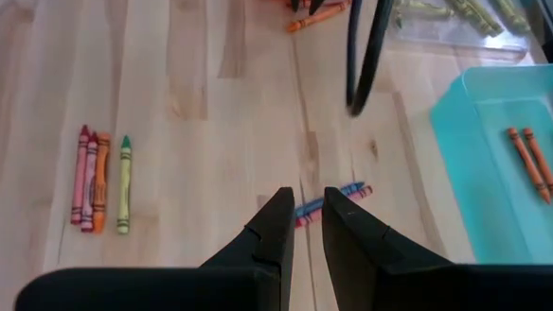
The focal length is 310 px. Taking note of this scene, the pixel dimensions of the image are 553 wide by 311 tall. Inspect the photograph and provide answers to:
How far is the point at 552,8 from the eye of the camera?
41.4cm

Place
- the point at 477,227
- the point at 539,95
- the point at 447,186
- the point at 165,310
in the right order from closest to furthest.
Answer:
the point at 165,310 → the point at 477,227 → the point at 447,186 → the point at 539,95

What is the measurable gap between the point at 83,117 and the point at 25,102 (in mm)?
56

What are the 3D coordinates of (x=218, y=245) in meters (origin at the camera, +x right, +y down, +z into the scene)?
(-0.051, 0.080, 0.274)

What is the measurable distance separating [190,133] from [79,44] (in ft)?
0.503

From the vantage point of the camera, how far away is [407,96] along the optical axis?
35.3cm

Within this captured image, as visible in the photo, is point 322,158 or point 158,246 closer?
point 158,246

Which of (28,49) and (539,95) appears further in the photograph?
(539,95)

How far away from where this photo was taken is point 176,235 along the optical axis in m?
0.272

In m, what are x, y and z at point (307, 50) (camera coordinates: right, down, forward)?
(0.036, -0.122, 0.356)

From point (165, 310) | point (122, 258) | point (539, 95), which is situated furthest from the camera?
point (539, 95)

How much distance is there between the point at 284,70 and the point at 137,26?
16.7cm

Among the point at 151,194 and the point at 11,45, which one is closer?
the point at 151,194

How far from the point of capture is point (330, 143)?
321 millimetres

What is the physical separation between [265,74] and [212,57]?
6.0 cm

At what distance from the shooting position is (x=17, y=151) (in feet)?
0.910

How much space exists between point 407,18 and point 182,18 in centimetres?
27.8

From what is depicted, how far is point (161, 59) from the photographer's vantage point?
0.327 metres

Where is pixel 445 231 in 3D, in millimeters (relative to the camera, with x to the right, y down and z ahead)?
(171, 76, 306)

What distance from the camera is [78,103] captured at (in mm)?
299

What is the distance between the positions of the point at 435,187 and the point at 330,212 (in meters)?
0.275

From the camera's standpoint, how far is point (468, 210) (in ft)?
0.997

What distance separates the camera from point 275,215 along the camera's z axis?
8.3 cm
